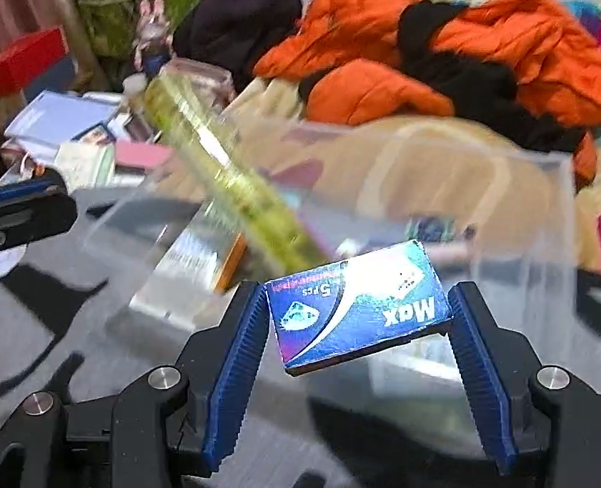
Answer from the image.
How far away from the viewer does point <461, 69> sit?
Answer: About 537 mm
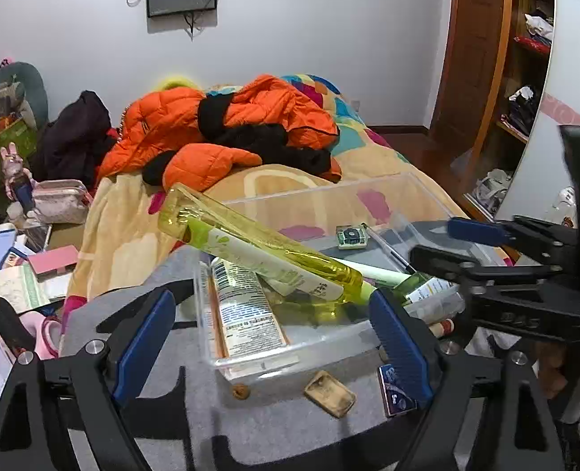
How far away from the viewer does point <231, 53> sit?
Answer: About 1373 mm
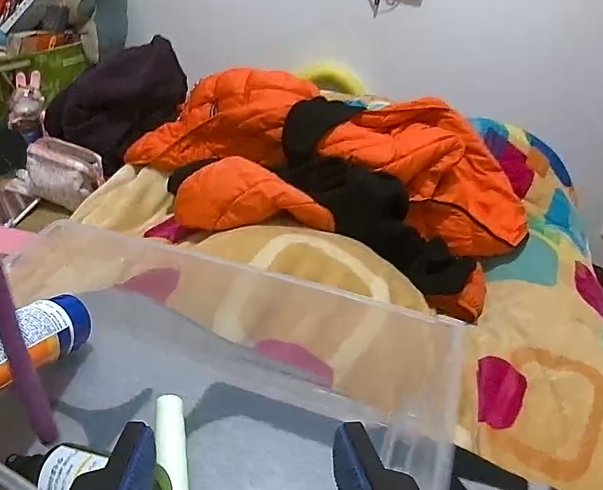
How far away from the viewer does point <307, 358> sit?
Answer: About 250 mm
